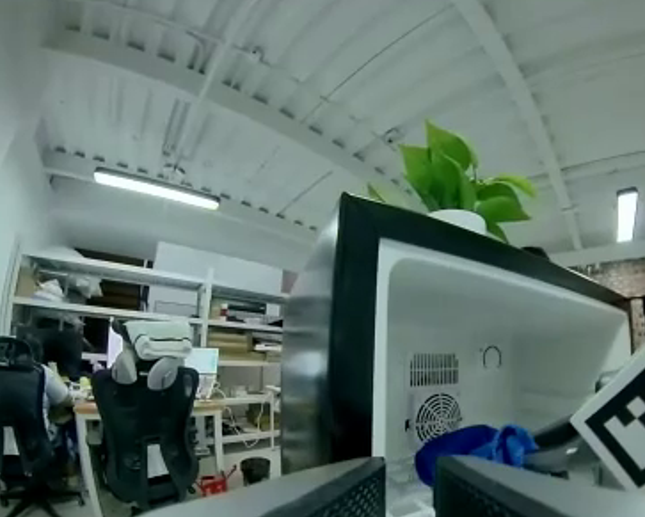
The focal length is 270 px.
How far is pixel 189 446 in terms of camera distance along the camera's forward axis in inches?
49.81

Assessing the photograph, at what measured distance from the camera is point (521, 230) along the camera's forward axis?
303.1cm

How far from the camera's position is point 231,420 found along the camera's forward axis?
3170 mm

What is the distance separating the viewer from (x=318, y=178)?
3007 millimetres

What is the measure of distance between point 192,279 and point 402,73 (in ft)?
9.204

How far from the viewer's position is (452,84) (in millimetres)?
1640

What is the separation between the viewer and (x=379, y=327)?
12.6 centimetres

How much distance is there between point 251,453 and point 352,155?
331.8 centimetres

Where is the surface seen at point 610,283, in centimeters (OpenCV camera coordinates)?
(378.9, 10.8, 230.8)

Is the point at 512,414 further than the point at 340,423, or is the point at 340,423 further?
the point at 512,414

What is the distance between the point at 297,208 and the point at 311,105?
1679 mm

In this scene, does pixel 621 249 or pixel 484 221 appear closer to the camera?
pixel 484 221

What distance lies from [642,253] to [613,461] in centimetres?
430.6

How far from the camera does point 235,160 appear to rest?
2.869m

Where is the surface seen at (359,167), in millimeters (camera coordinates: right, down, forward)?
(330, -882, 2618)

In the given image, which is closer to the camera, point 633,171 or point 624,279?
point 633,171

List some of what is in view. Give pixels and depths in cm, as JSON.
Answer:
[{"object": "cloth", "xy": [473, 445], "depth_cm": 18.4}]

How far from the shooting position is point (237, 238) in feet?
13.598
